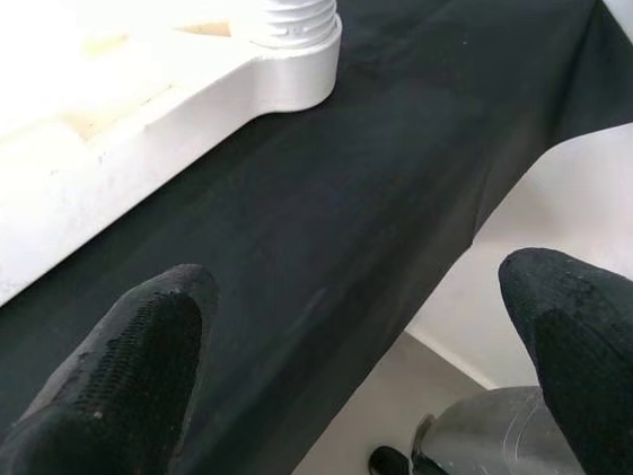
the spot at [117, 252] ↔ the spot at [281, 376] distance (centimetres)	9.6
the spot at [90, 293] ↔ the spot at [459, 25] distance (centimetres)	32.0
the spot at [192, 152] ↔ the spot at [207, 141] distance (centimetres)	1.1
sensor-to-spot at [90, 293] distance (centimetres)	20.8
